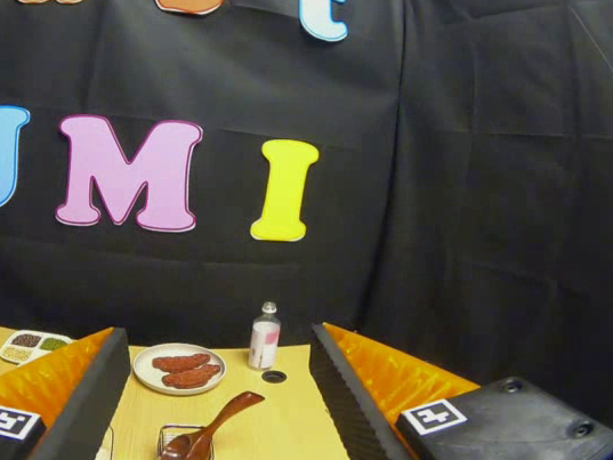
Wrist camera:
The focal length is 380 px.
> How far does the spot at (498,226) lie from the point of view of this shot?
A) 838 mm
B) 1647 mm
A)
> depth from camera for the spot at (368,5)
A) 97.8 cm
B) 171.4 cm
A)
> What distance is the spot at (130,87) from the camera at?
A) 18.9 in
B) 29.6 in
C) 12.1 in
B)
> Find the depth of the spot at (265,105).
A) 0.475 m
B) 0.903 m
B)
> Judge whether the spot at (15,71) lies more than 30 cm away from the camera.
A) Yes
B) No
A)
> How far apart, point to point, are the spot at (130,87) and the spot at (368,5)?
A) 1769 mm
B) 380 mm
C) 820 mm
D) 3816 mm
C)
